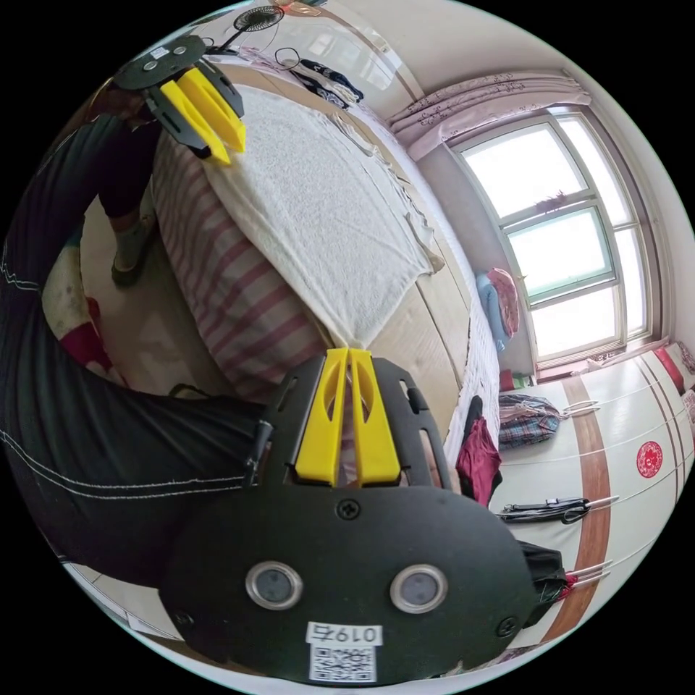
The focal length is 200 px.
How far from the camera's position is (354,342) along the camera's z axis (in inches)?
10.74

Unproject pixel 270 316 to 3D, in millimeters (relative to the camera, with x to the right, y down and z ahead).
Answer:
(-106, -47, 259)

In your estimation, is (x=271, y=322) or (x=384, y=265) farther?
(x=384, y=265)

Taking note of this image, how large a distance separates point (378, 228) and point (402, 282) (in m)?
0.138

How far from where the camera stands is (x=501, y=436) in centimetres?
180.4

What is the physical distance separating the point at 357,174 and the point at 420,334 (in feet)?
1.464

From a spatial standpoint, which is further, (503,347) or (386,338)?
(503,347)

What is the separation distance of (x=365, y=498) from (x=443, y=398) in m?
0.499

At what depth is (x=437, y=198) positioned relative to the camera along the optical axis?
1.978 m

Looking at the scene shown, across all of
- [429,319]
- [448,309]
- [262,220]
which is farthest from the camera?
[448,309]

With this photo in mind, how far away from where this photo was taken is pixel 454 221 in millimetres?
2055

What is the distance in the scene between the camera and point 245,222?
216 mm

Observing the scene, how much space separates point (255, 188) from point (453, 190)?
2.809 metres

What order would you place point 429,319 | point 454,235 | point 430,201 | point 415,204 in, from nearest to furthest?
point 429,319 < point 415,204 < point 430,201 < point 454,235

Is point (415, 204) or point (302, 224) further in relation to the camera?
point (415, 204)

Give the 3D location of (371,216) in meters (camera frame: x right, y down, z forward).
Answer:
(0.051, -0.306, 0.397)

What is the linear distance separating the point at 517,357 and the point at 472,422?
2.800 metres

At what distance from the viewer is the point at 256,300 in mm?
250

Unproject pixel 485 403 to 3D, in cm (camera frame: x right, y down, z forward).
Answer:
(80.7, 30.5, 101.1)

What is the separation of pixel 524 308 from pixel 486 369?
1.850m

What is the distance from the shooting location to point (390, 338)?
35.7 centimetres

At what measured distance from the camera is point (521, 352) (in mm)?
2415

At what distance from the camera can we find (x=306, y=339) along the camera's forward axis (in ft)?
0.875
